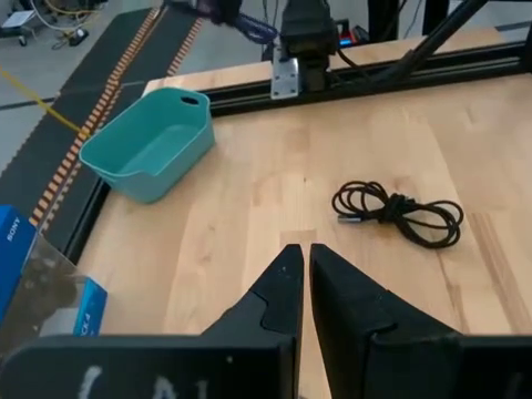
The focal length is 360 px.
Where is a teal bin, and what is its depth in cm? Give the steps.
Pixel: (149, 145)
Opposite edges: (109, 184), (199, 93)
Size in the image = √((199 - 109)² + (184 - 93)²) = 128 px
Real size ≈ 21.5 cm
Distance = focal length × real size / size in the image = 360 × 21.5 / 128 = 60.5 cm
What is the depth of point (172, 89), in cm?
63.3
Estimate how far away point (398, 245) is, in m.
0.434
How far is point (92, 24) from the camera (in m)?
3.629
